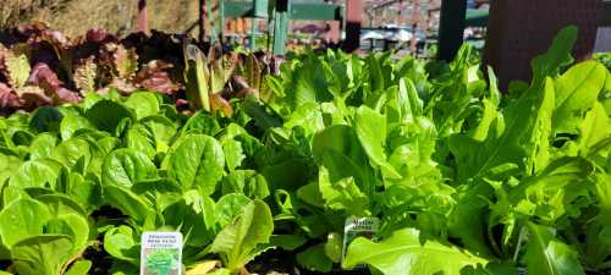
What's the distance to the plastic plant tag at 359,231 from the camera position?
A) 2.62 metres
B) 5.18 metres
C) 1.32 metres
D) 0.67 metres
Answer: C) 1.32 metres
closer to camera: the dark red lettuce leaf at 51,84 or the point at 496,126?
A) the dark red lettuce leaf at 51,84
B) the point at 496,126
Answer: B) the point at 496,126
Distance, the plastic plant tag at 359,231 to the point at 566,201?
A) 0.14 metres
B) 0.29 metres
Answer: B) 0.29 metres
